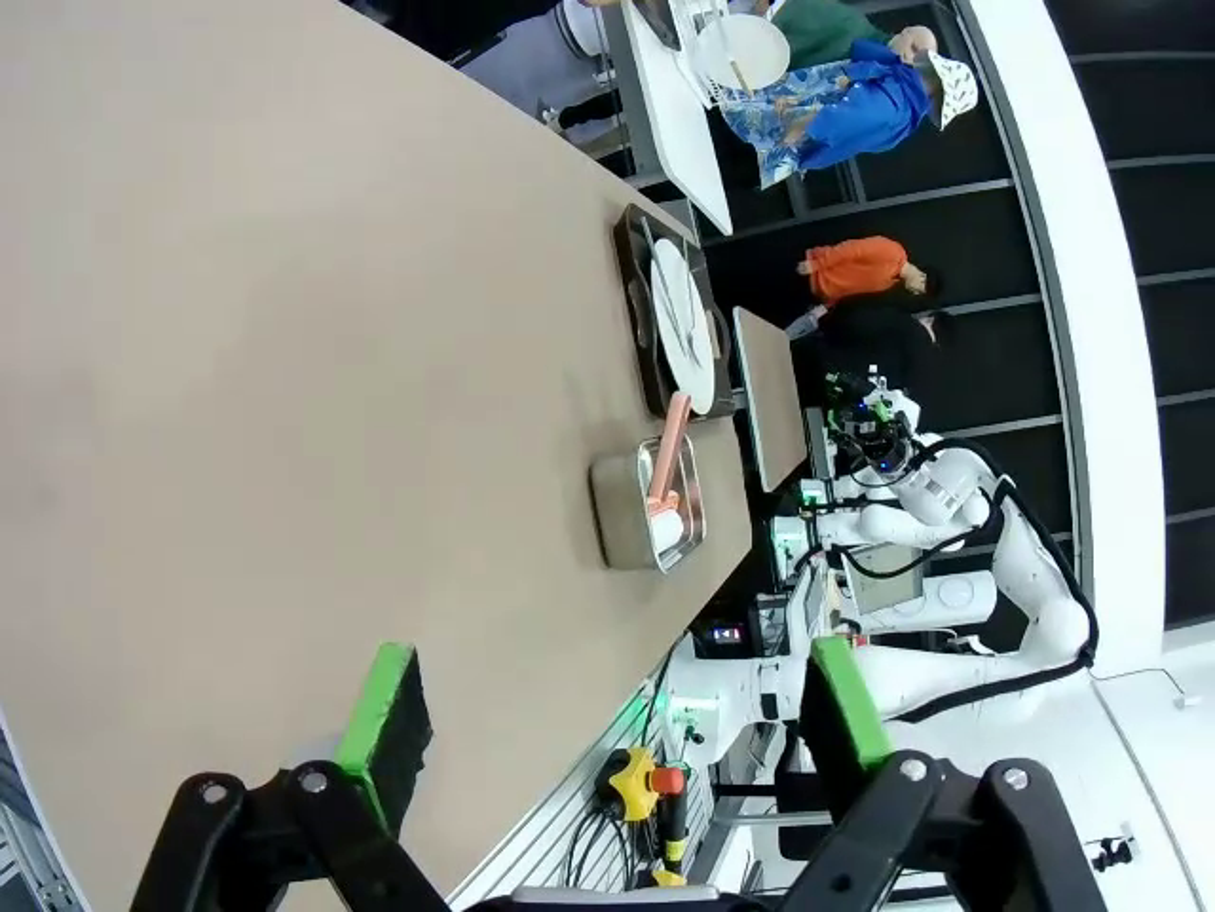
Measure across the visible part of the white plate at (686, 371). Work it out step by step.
Actual size ≈ 25.6 cm
Edges: (668, 239), (697, 413)
Apparent size = √((697 - 668)² + (413 - 239)²) = 176 px
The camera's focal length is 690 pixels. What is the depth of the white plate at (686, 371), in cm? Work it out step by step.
Depth = focal length × actual size / apparent size = 690 × 25.6 / 176 = 100.4 cm
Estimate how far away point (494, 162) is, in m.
0.56
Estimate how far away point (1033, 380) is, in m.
3.12
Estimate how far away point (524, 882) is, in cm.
66.2
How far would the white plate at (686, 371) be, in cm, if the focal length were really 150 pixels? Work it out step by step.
Depth = focal length × actual size / apparent size = 150 × 25.6 / 176 = 21.8 cm
